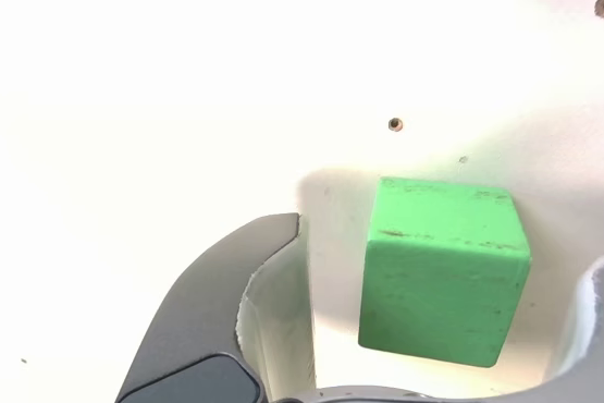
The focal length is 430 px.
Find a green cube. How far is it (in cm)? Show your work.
Pixel: (448, 257)
Edges: (366, 259), (523, 282)
Apparent size = √((523 - 366)² + (282 - 259)²) = 159 px
True size ≈ 3.6 cm
Depth = focal length × true size / apparent size = 430 × 3.6 / 159 = 9.7 cm
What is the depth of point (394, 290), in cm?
10.4
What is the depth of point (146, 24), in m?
0.129
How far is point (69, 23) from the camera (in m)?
0.136
